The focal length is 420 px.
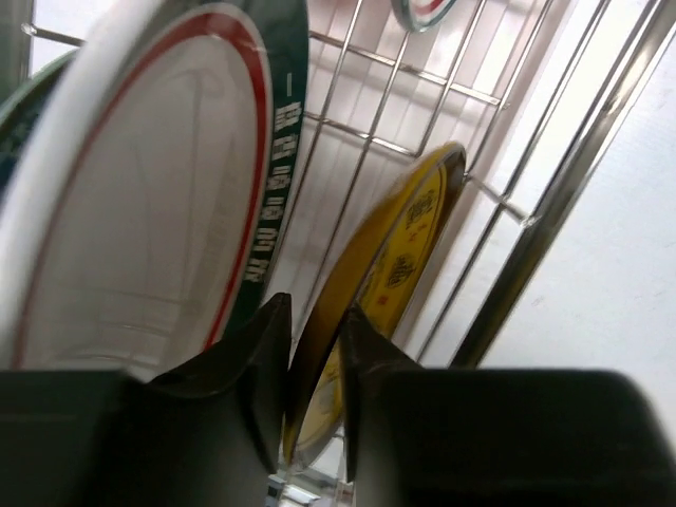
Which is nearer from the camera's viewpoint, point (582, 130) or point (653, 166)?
point (582, 130)

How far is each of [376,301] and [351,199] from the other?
7.1 cm

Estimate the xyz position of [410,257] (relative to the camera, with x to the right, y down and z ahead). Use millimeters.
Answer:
(45, 0, 232)

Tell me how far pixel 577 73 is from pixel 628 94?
0.496ft

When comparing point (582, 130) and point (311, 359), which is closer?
point (582, 130)

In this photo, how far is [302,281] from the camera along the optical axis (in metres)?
0.283

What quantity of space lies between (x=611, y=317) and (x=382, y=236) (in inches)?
8.26

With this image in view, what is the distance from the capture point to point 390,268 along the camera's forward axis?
22.3cm

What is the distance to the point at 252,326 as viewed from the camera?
109 mm

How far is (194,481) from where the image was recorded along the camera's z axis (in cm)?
6.4

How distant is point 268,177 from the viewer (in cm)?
20.9

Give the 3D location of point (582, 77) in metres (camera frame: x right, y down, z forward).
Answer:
(0.137, -0.098, 0.223)

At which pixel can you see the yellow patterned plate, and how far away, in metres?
[407,243], 0.224 metres

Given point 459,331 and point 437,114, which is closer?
point 437,114

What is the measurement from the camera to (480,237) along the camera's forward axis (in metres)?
0.256

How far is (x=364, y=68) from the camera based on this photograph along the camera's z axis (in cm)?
23.4

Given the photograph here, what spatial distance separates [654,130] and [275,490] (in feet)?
1.221

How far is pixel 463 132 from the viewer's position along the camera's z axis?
0.785 feet
